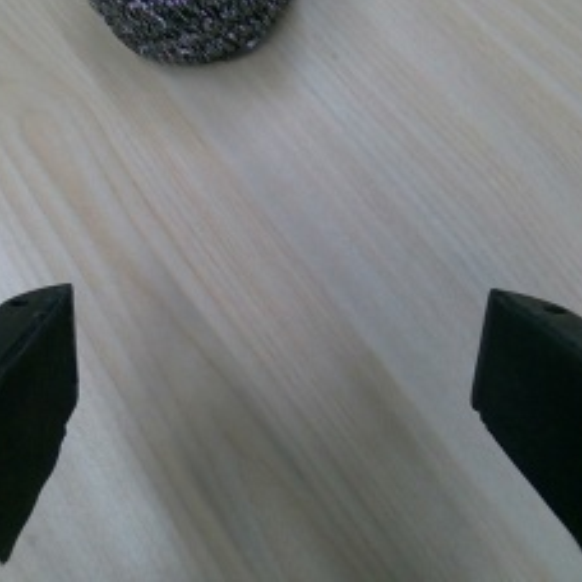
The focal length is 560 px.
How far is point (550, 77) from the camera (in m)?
0.146
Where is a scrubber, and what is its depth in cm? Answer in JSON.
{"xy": [190, 8], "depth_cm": 12.9}
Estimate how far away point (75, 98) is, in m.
0.153
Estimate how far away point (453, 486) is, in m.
0.124
